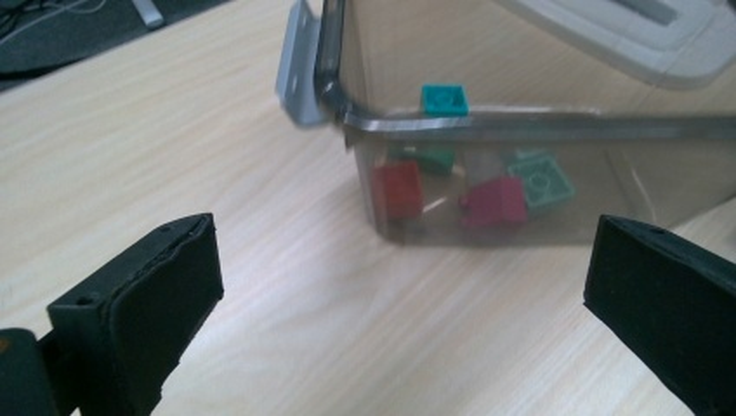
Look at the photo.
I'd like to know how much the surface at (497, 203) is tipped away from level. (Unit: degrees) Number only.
83
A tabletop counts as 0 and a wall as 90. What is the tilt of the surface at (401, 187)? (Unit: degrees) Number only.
82
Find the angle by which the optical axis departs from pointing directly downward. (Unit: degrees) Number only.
32
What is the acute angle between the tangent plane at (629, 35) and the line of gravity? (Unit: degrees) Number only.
74
